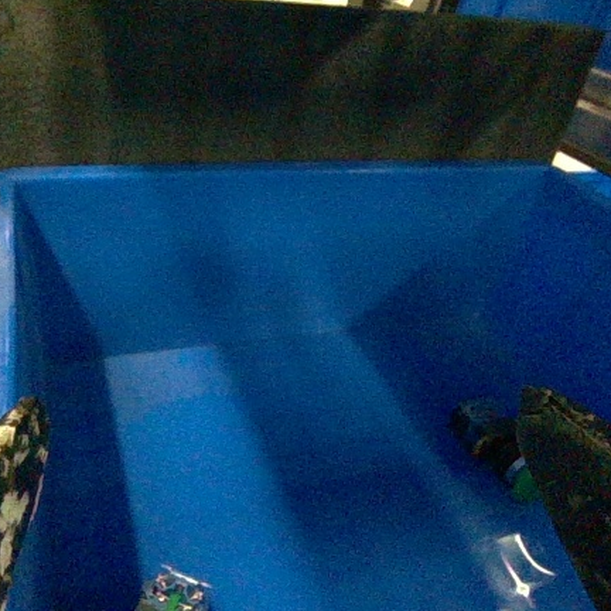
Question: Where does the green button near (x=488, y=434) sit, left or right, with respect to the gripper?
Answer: right

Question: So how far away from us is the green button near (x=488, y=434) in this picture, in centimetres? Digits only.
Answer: 41.2

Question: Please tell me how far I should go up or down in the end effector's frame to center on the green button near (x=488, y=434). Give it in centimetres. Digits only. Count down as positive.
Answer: +23.5

